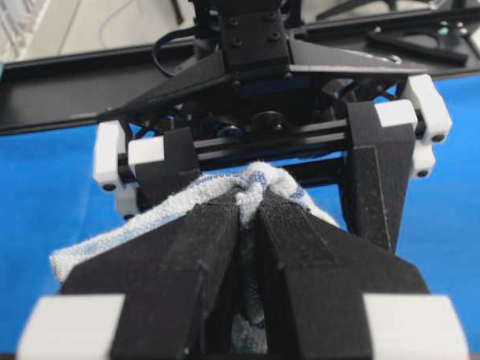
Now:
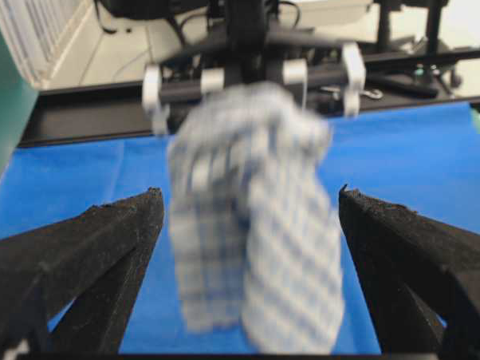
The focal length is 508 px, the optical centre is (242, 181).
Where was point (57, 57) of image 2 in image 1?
[40, 6]
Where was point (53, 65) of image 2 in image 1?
[35, 15]
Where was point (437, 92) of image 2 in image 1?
[466, 57]
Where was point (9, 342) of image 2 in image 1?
on the gripper
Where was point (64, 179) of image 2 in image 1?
[33, 176]
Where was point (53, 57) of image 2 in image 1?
[34, 6]
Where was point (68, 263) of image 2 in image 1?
on the gripper
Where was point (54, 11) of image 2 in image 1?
out of view
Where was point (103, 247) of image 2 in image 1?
on the gripper
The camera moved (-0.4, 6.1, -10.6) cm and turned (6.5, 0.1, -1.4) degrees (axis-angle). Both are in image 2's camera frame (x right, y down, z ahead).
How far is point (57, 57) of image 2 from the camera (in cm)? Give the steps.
In image 1: (40, 6)
Lens distortion: small
Corrected for the turn = (40, 6) rotated by (-6.5, -0.1, 1.4) degrees = (49, 64)
Shift in x = 49 - 57 = -8 px, too small to triangulate
Estimated depth ≈ 263.4 cm
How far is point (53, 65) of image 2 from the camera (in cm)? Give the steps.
In image 1: (35, 15)
Lens distortion: small
Corrected for the turn = (35, 15) rotated by (-6.5, -0.1, 1.4) degrees = (44, 72)
Shift in x = 44 - 53 = -9 px, too small to triangulate
Estimated depth ≈ 256.6 cm
